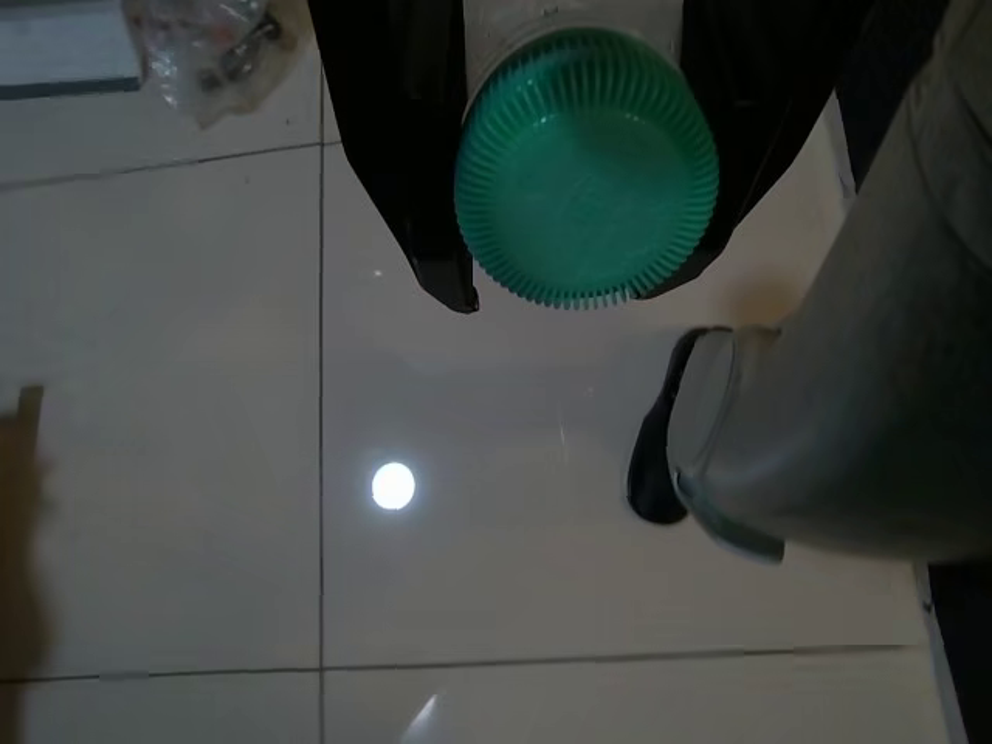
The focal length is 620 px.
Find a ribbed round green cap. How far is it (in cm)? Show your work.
Pixel: (586, 174)
Opposite edges: (456, 168), (716, 168)
Size in pixels = 716 − 456 = 260 px
Physical size ≈ 3.0 cm
Depth = focal length × physical size ÷ size in pixels = 620 × 3.0 ÷ 260 = 7.2 cm
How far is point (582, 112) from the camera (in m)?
0.064
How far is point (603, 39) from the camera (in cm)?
6.3
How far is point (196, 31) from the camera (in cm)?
59.2
